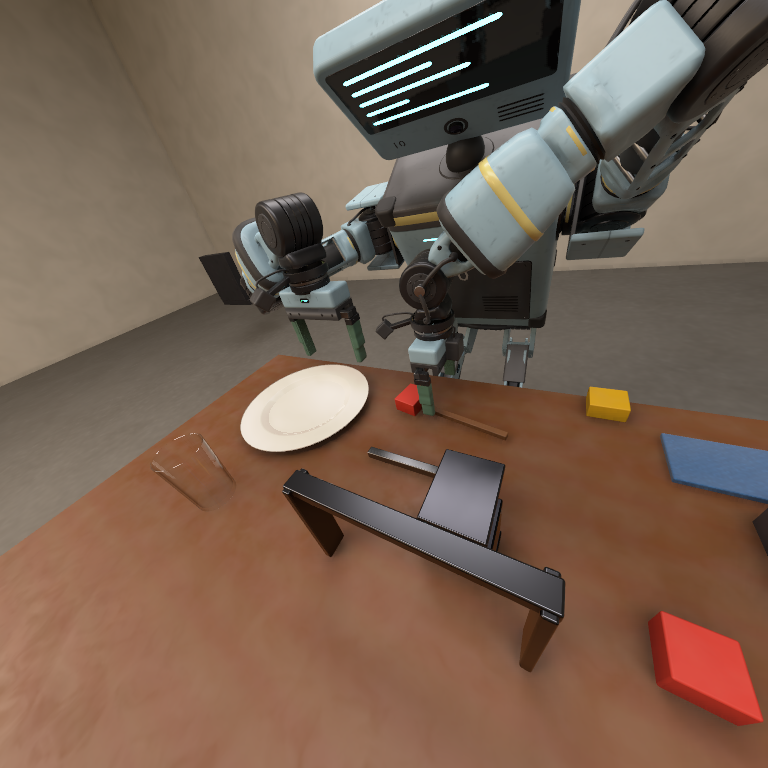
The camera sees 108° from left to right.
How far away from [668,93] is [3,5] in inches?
266.98

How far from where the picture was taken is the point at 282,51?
303.0 centimetres

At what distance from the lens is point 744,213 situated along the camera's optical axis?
2225 millimetres

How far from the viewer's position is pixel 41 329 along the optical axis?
3734 mm

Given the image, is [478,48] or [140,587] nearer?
[478,48]

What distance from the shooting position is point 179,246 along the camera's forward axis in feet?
16.226

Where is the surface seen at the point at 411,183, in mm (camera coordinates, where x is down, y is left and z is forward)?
(-411, -56, 570)

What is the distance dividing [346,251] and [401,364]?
4.770 ft

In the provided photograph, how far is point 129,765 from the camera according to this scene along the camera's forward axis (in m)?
0.241

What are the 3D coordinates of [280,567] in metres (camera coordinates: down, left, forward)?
(0.230, 0.130, 0.349)

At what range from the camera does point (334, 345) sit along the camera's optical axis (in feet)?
8.575

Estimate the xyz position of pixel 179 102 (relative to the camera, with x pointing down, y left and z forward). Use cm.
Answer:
(-401.4, 291.6, 396.4)

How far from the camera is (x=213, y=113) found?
3.822 meters

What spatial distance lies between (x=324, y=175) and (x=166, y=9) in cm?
256.1

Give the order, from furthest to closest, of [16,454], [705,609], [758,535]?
[16,454], [758,535], [705,609]

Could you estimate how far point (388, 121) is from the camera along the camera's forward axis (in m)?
0.451

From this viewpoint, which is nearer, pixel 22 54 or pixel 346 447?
pixel 346 447

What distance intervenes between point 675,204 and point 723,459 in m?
3.311

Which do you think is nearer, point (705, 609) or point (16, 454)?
point (705, 609)

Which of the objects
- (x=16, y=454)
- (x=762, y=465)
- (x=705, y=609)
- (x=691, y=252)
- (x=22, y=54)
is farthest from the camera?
(x=22, y=54)

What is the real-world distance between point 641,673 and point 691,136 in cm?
54.9

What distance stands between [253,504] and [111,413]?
2.890 metres

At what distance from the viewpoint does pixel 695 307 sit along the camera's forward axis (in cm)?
198.0
